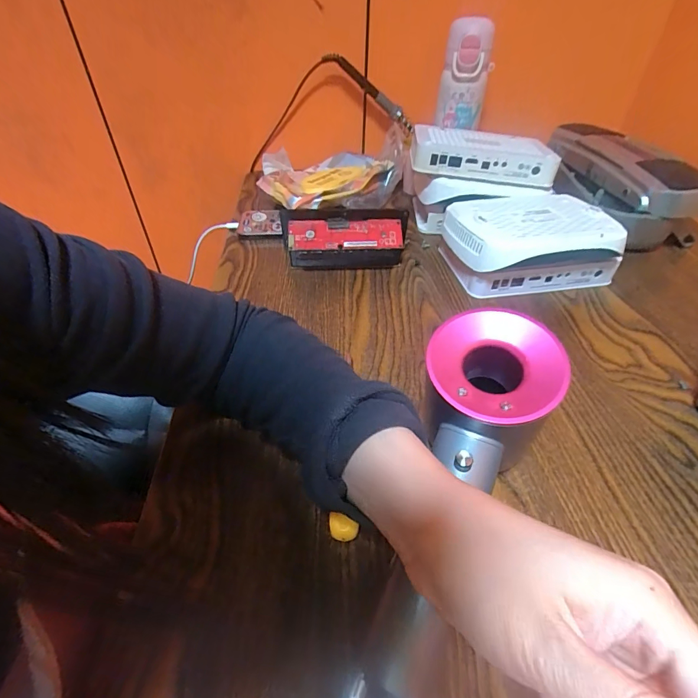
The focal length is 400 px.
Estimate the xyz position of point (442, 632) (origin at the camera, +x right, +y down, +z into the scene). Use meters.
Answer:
(0.051, 0.155, 0.216)

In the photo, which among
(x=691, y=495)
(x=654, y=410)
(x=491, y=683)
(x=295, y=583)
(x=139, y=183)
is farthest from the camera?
(x=139, y=183)

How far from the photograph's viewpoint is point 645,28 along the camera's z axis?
1.837ft

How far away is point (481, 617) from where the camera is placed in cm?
12.9

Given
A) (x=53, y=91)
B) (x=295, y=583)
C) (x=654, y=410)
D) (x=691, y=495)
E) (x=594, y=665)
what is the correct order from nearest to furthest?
(x=594, y=665), (x=295, y=583), (x=691, y=495), (x=654, y=410), (x=53, y=91)

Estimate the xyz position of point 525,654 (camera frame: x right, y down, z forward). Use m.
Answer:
(0.053, 0.092, 0.120)

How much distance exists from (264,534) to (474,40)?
635 millimetres

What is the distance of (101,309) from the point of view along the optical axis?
22.7cm

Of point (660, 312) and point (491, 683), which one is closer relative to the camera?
point (491, 683)

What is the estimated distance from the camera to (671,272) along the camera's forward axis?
0.485 meters

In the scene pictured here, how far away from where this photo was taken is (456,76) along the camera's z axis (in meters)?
0.569

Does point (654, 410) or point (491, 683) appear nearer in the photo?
point (491, 683)

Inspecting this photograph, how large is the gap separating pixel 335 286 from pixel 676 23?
0.625m

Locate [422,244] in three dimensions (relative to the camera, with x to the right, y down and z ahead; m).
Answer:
(0.100, -0.142, 0.538)

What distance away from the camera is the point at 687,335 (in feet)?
1.302

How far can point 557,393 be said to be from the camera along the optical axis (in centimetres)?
20.9

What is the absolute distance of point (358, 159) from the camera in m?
0.662

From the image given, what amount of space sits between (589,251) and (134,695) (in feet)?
1.604

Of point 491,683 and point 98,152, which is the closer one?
point 491,683

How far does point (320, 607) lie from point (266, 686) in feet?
0.143

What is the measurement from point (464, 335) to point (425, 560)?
0.136 metres

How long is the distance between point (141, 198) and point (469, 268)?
850 millimetres

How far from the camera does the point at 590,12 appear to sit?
1.602ft
